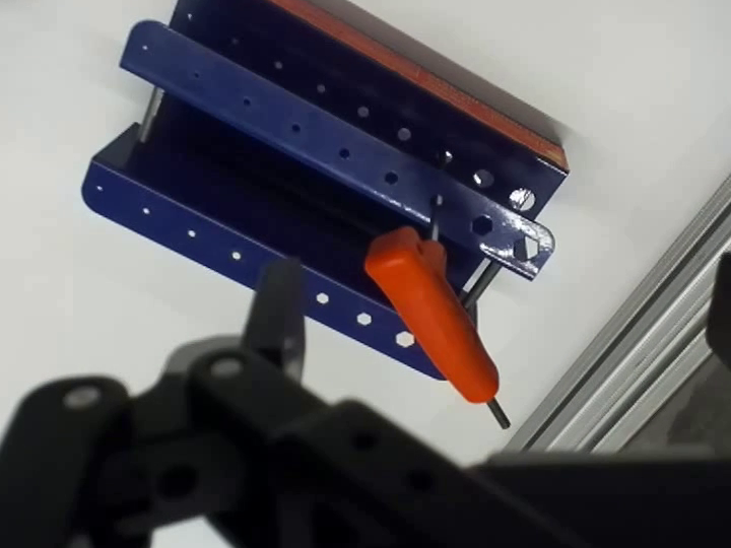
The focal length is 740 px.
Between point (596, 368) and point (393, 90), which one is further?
point (596, 368)

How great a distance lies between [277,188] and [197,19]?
0.292ft

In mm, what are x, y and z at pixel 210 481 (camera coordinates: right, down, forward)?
(-21, 29, 105)

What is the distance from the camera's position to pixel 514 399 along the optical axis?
0.490 m

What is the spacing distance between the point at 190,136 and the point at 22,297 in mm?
193

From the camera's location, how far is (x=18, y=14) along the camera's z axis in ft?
1.324

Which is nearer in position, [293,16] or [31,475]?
[31,475]

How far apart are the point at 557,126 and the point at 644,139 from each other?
48 millimetres

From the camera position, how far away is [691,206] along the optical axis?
1.367ft

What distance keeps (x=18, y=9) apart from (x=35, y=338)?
0.695ft

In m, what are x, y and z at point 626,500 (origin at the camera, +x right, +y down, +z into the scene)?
(0.031, 0.027, 0.088)

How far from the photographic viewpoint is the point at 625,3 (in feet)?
1.207

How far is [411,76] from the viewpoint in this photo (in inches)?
14.05

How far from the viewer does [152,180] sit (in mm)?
355

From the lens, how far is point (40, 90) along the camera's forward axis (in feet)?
1.386

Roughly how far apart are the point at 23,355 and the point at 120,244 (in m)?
0.121

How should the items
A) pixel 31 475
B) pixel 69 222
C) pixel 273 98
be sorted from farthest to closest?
1. pixel 69 222
2. pixel 273 98
3. pixel 31 475

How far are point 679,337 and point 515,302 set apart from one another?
99 millimetres

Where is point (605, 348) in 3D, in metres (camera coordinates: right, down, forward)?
(0.149, 0.046, 0.455)

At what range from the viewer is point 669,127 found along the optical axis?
0.397 meters

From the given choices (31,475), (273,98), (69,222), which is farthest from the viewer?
(69,222)

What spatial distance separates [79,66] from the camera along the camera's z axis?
412mm

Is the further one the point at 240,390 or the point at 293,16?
the point at 293,16
